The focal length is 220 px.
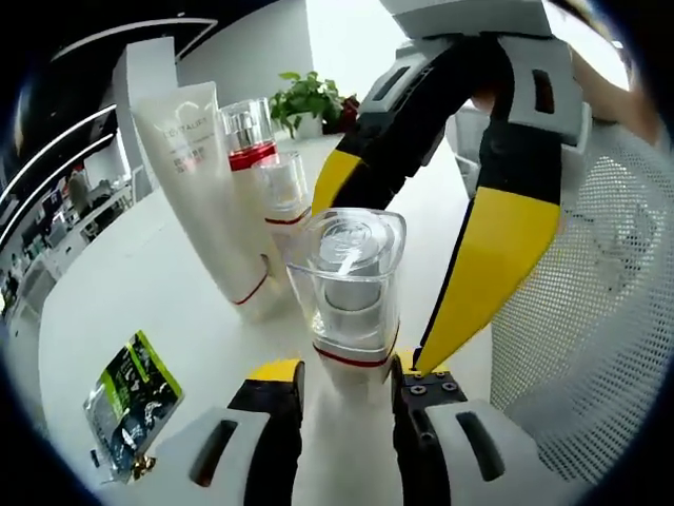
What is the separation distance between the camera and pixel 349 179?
80 millimetres

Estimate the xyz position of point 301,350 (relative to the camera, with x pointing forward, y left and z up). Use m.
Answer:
(0.156, 0.030, -0.073)

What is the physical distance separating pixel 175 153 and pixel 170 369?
17.9cm

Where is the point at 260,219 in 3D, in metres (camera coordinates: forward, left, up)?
(0.155, 0.059, 0.025)

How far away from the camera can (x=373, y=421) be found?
110 mm

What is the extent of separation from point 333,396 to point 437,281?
0.448ft

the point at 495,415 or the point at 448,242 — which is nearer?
the point at 495,415

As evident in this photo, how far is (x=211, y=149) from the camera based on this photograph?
0.353 ft

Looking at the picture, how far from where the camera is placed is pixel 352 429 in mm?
106

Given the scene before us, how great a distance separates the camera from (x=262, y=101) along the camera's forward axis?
0.427ft

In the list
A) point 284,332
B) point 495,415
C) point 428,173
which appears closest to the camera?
point 495,415

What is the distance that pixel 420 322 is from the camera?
0.165 meters

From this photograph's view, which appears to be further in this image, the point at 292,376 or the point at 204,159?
the point at 204,159

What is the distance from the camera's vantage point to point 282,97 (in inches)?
30.28

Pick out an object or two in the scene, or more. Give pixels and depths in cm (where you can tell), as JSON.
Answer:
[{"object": "white tube", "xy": [205, 179], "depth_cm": 10.9}, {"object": "white tabletop", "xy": [158, 285], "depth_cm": 22.7}, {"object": "smaller bottle", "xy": [282, 195], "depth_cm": 13.3}, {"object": "clear-capped jar", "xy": [351, 283]}, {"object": "red-collared pump bottle", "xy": [248, 137], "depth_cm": 13.3}, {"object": "green packet", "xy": [132, 395]}]

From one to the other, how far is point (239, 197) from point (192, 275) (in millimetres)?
173

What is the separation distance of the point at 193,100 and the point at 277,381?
6.09 inches

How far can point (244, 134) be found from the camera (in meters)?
0.131
